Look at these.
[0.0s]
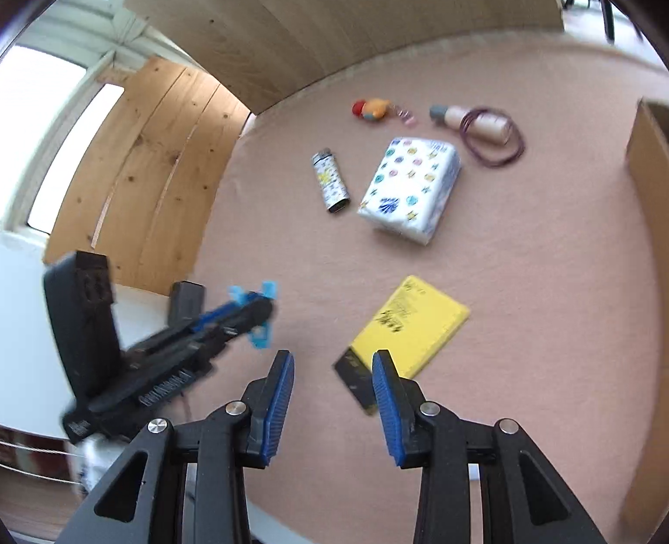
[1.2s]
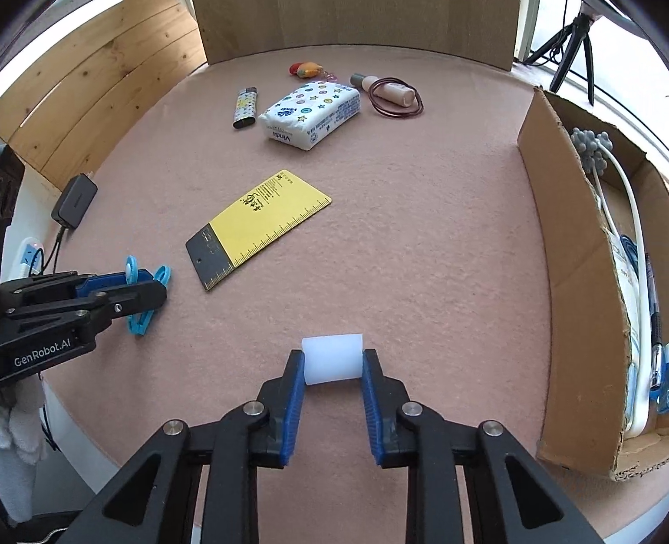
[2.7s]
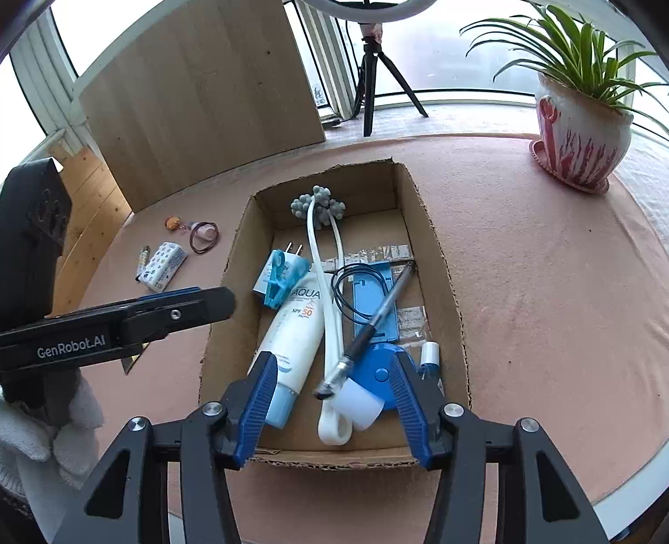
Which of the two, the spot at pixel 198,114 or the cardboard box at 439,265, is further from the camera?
The spot at pixel 198,114
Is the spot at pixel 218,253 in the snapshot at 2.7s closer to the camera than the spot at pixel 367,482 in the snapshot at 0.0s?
No
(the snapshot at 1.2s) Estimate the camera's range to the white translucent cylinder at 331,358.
Around 12.0 centimetres
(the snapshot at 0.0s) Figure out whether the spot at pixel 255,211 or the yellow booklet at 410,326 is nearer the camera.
The yellow booklet at 410,326
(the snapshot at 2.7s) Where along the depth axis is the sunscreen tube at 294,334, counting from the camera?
Around 19.8 centimetres
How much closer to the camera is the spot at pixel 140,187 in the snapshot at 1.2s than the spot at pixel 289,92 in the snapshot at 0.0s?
15.7 centimetres
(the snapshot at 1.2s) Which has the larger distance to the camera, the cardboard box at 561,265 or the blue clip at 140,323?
The blue clip
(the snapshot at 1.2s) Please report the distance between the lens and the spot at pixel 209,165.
Around 21.2 centimetres
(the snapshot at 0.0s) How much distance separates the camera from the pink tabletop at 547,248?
Around 12.6 centimetres
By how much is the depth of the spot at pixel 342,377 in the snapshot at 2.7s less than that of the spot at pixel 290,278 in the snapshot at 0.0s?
7.8 centimetres
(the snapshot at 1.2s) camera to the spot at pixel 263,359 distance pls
Around 13.7 centimetres
